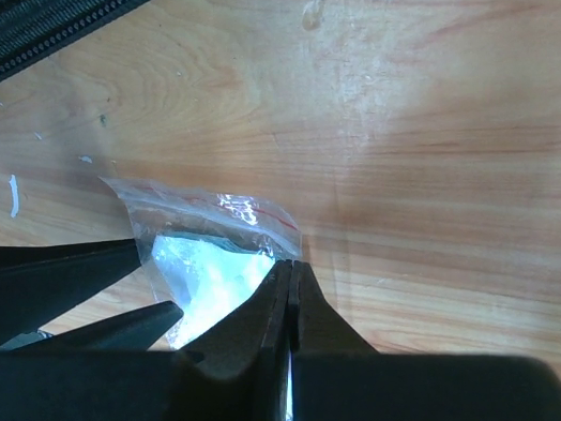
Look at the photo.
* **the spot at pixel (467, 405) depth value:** 3.0 cm
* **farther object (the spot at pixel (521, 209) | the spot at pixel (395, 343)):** The spot at pixel (395, 343)
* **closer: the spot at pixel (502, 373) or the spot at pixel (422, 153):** The spot at pixel (502, 373)
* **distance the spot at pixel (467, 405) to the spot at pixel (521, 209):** 10.4 cm
